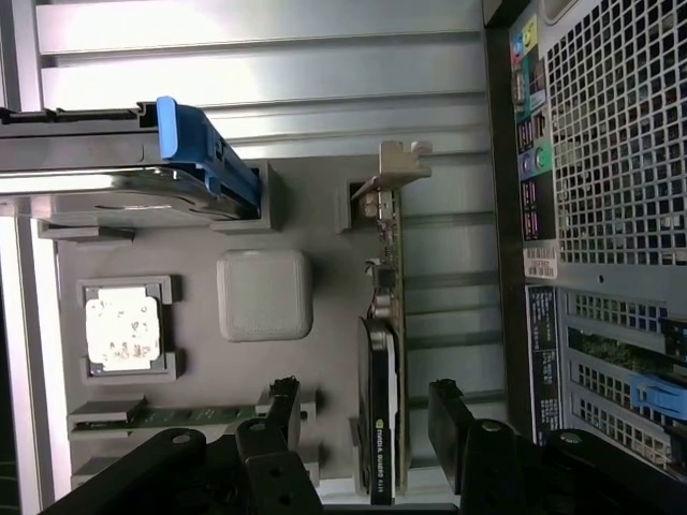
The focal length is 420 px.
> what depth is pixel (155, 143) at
Somewhere near 11.9 cm.
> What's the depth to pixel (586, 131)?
I'd estimate 19.3 cm.
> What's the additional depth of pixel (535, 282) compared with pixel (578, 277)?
By about 4.7 cm.
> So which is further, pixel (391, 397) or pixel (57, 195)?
Pixel (391, 397), it's more distant.
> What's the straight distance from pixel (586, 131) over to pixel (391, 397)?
It comes to 15.3 cm.
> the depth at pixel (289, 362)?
It's roughly 27.1 cm from the lens.
